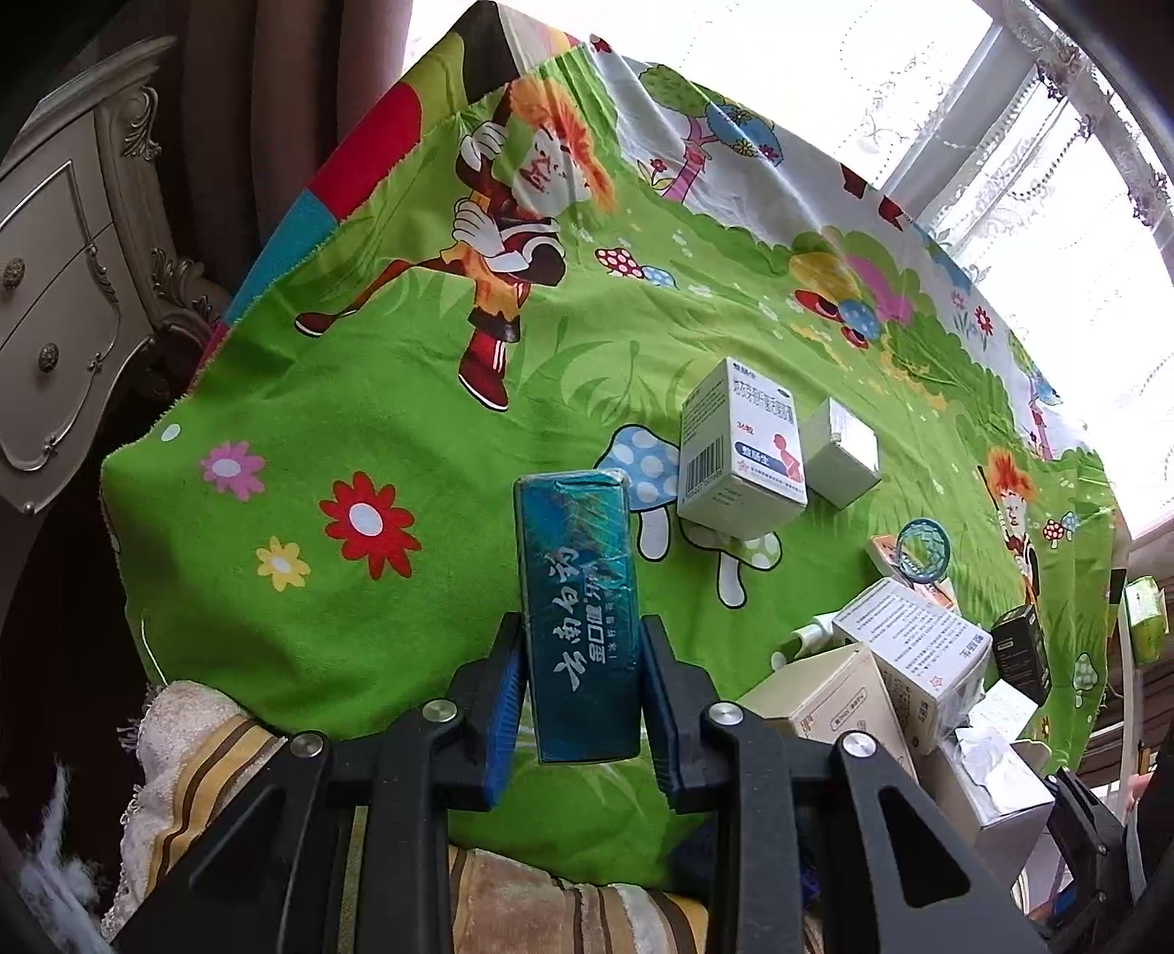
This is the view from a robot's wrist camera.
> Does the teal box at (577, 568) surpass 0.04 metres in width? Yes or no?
no
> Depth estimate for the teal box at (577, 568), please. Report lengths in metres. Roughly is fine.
0.10
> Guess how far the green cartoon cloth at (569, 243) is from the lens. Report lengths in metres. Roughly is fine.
0.26
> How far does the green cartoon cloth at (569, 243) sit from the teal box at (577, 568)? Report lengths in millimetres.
247
